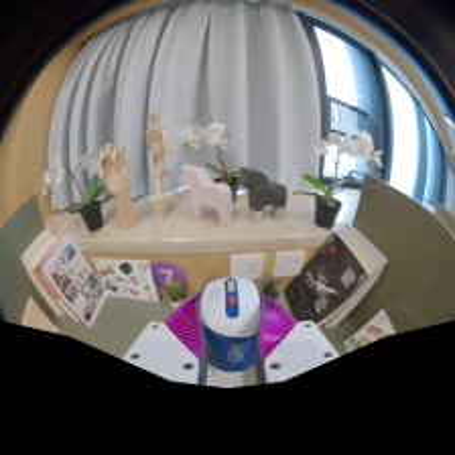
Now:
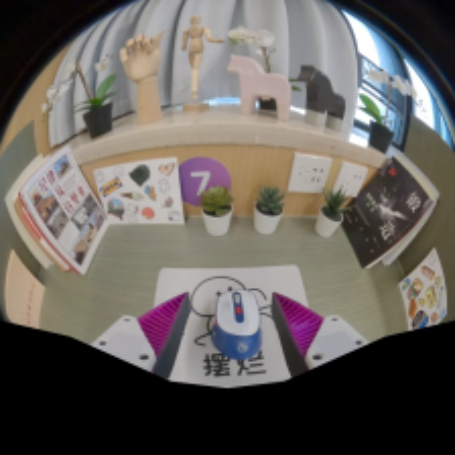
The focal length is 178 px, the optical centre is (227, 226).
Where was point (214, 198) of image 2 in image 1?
[174, 289]
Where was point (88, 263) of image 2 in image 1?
[93, 320]
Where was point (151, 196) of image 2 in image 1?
[134, 282]
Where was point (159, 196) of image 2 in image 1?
[140, 282]
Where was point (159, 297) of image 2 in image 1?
hidden
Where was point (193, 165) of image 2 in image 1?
[160, 266]
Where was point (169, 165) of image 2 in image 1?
[144, 264]
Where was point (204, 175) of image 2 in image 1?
[168, 272]
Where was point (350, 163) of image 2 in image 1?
[284, 252]
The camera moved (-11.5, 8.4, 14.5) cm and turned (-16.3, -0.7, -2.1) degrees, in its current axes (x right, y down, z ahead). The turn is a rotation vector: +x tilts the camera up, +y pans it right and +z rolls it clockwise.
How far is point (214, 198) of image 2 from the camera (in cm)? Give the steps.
Same point in image 1: (174, 289)
Lens distortion: too large to triangulate
Depth ≈ 32.0 cm
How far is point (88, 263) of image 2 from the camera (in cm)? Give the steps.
Same point in image 1: (93, 320)
Lens distortion: too large to triangulate
Depth ≈ 29.5 cm
